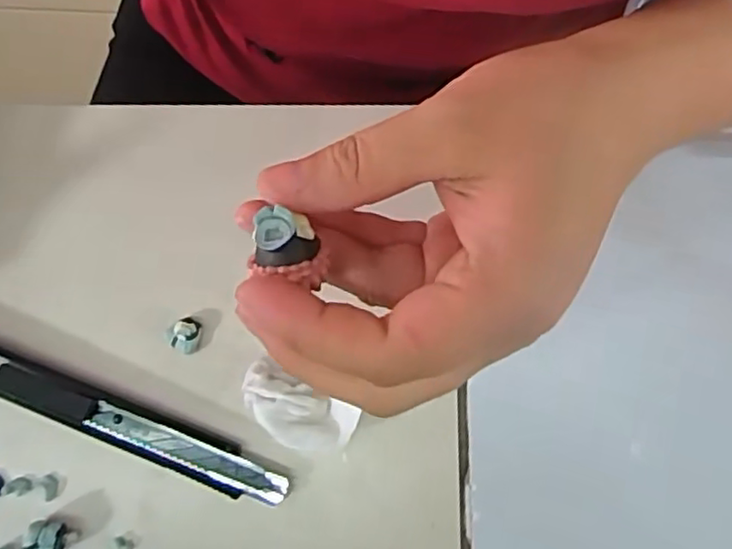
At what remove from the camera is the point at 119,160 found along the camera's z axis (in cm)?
25.2

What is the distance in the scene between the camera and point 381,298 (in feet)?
0.589

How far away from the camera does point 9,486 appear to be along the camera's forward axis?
0.237m

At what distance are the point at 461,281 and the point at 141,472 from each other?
14.7cm

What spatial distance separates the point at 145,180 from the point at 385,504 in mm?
146

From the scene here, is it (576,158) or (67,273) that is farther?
(67,273)

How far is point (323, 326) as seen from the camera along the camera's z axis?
0.151m

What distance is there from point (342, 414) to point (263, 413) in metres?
0.026

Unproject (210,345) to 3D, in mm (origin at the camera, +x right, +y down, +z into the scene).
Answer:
(-56, 23, 241)

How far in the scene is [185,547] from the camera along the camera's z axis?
0.235 m

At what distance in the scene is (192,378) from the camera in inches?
9.40

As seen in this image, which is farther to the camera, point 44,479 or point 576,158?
point 44,479

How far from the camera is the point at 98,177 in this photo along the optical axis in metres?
0.252

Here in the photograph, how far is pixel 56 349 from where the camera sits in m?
0.240

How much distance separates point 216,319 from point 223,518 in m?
0.066

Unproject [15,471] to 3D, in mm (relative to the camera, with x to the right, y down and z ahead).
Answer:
(-119, 64, 238)

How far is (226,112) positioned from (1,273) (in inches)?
4.03

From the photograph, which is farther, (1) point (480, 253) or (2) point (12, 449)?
(2) point (12, 449)

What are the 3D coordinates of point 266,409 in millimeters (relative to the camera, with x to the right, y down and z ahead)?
(-32, 42, 223)

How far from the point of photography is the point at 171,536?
236 millimetres

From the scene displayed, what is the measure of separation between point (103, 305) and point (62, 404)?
0.116 ft
